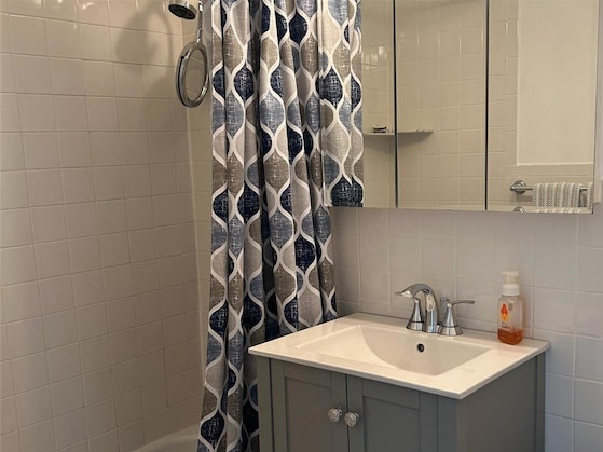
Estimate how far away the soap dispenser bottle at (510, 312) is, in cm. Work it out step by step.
Endpoints: (510, 271), (510, 345)
Physical size ≈ 17.6 cm
Apparent size = 345 − 271 = 74 px
Focal length ≈ 710 px
Distance from the camera = focal length × physical size / apparent size = 710 × 17.6 / 74 = 168.9 cm
